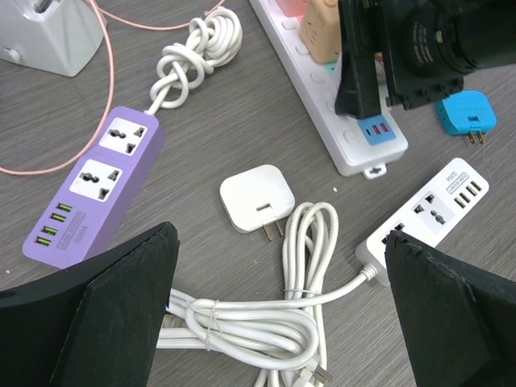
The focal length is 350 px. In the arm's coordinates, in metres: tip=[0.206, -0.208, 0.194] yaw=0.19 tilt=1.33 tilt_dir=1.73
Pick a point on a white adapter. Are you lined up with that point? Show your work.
White adapter: at (257, 197)
Where the gripper would land if lowered straight down: (257, 297)
Offset right in the image ≈ -0.003 m
Offset up in the image ≈ 0.097 m
Image right, in the arm's axes = (cos(yaw), sin(yaw)) = (cos(0.19), sin(0.19)) = (0.982, 0.189)
Image up, in the arm's axes = (-sin(yaw), cos(yaw)) = (-0.189, 0.982)
Move = offset right × image right + offset up × image up = -0.003 × (0.982, 0.189) + 0.097 × (-0.189, 0.982) = (-0.021, 0.095) m
New position = tip + move = (0.206, -0.208) + (-0.021, 0.095) = (0.185, -0.113) m
Distance to move = √((-0.021)² + 0.095²) = 0.097 m
Lined up (within 0.02 m)? 0.097 ≥ 0.02, so no
